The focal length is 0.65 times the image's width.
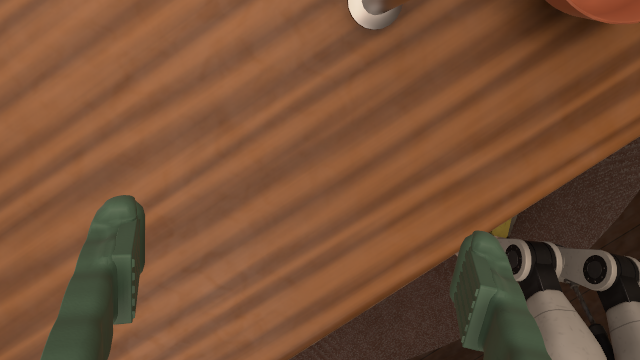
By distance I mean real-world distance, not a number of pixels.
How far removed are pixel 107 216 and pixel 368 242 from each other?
413mm

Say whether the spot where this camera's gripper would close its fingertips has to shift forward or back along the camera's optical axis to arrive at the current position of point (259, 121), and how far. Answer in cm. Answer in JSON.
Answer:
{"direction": "forward", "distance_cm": 30.7}

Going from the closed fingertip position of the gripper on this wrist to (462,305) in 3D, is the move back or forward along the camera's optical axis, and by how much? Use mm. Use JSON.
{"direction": "back", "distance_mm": 18}

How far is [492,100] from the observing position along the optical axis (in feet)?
1.633

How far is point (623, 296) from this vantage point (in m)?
0.913

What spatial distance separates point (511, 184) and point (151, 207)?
43.8 cm

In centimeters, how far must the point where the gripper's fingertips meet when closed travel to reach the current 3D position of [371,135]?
33.8

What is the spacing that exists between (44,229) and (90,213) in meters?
0.057

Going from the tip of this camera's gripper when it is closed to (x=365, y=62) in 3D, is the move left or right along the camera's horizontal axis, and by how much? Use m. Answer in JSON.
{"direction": "right", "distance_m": 0.057}

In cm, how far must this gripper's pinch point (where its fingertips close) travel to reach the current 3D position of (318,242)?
35.6

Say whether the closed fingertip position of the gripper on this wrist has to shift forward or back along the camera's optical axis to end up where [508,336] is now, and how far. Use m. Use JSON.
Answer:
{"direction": "back", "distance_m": 0.054}

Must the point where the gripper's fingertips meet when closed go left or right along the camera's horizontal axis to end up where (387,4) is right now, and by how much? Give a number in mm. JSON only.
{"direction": "right", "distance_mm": 66}

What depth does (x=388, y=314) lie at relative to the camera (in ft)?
5.034

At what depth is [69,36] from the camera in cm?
44.1

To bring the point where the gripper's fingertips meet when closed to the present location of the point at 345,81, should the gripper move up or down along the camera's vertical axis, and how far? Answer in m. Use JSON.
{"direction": "up", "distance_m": 0.139}

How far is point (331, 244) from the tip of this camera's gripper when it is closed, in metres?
0.359

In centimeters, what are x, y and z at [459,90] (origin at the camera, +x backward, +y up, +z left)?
(-49.1, 10.4, -16.2)

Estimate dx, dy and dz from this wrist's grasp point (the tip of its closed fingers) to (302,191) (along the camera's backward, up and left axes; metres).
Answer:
(-0.333, 0.014, 0.015)

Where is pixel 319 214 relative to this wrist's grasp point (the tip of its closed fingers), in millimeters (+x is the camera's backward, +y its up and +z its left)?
(-343, -14, -5)

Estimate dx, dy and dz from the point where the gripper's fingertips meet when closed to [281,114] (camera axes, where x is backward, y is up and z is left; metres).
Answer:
(-0.307, 0.102, 0.038)
